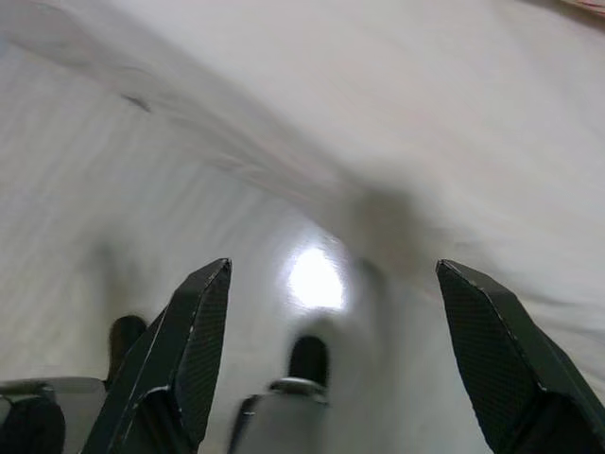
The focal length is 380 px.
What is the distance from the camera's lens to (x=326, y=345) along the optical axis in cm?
65.9

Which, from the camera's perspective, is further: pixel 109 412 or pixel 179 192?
pixel 179 192

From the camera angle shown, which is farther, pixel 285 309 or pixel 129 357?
pixel 285 309

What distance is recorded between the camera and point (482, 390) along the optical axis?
8.5 centimetres

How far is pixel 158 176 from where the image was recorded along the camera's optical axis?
0.70 meters

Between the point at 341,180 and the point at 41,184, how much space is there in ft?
2.13

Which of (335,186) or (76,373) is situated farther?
(76,373)

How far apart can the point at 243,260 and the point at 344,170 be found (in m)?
0.41

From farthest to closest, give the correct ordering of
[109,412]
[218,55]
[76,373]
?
1. [76,373]
2. [218,55]
3. [109,412]

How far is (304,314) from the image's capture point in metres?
0.67

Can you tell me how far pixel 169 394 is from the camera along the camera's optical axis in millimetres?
67

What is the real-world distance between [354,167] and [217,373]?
0.765 ft

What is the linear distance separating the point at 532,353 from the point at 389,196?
0.779ft

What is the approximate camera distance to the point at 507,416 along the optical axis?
0.07 m

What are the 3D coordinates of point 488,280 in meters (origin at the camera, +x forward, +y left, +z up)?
(0.093, -0.045, -0.014)

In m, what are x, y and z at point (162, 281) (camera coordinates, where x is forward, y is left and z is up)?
(0.676, 0.248, -0.107)

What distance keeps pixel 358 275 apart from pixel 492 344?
598mm

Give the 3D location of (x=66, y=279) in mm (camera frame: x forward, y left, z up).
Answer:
(676, 418, -104)

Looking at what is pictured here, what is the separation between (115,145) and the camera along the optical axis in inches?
28.20

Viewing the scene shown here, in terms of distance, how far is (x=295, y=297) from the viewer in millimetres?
670

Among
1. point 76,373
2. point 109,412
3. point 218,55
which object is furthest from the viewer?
point 76,373

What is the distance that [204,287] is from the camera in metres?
0.09

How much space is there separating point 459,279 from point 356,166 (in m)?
0.21
